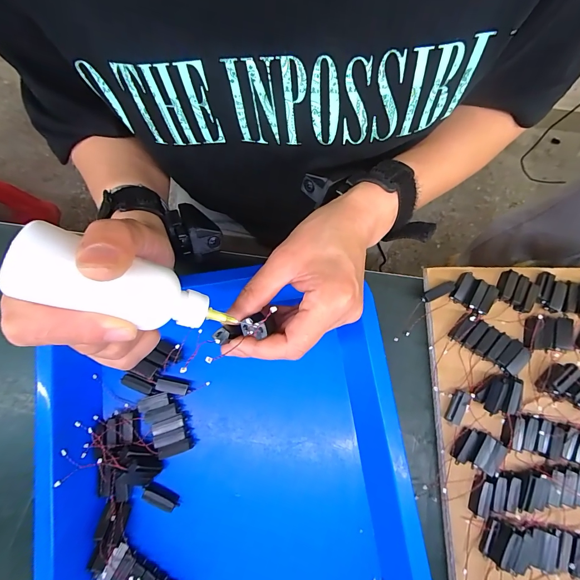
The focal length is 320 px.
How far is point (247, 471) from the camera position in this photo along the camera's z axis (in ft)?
0.918

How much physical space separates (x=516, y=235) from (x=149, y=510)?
31.43 inches

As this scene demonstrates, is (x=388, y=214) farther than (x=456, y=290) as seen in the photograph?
No

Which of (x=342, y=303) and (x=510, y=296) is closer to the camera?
(x=342, y=303)

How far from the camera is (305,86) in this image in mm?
215

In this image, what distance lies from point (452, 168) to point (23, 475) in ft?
1.494

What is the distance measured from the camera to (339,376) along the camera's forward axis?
29.4 cm

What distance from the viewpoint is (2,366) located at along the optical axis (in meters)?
0.292

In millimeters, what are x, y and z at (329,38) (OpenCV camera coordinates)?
(23, -145, 188)

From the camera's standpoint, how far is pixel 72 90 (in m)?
0.251

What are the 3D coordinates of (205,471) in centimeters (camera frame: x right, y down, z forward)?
(-7.3, 15.5, 27.8)

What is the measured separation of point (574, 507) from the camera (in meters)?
0.262

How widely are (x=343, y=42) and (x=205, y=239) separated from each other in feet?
0.563

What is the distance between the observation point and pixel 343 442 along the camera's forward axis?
285mm

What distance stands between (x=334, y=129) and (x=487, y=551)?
13.61 inches

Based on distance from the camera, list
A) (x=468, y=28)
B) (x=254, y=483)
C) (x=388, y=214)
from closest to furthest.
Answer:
(x=468, y=28) → (x=388, y=214) → (x=254, y=483)

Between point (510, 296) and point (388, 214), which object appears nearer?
point (388, 214)

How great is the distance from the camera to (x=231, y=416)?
287 mm

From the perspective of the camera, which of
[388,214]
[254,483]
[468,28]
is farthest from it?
[254,483]

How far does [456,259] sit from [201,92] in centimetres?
102.5

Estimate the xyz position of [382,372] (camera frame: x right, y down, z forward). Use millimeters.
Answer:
(73, 66, 258)

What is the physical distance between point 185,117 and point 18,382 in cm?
27.3

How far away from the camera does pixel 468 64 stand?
205 millimetres
